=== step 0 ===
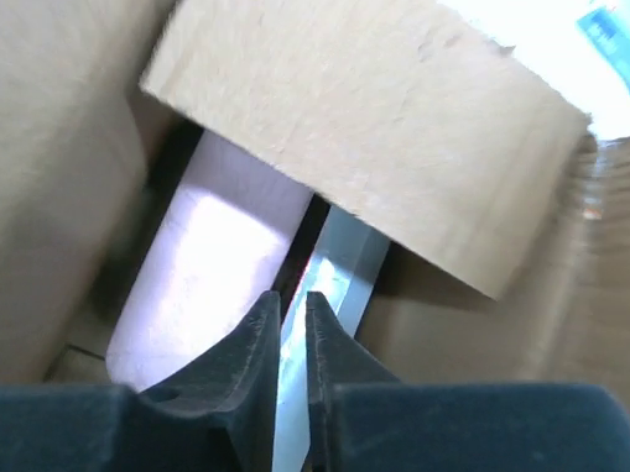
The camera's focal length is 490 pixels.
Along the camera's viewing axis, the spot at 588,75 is 0.414 m out.
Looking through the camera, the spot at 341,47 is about 0.150 m away.
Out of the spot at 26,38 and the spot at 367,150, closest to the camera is the spot at 26,38.
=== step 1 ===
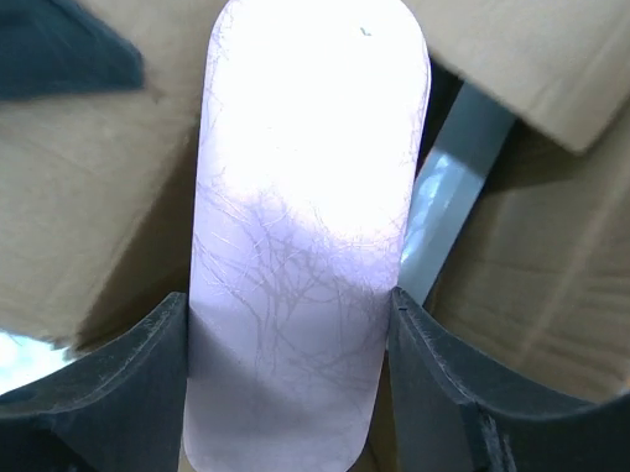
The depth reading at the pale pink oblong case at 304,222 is 0.128 m.
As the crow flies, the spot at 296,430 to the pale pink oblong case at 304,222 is 0.062 m.
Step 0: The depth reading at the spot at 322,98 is 0.148 m.
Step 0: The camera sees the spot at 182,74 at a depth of 0.136 m.
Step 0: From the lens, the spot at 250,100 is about 0.142 m away.
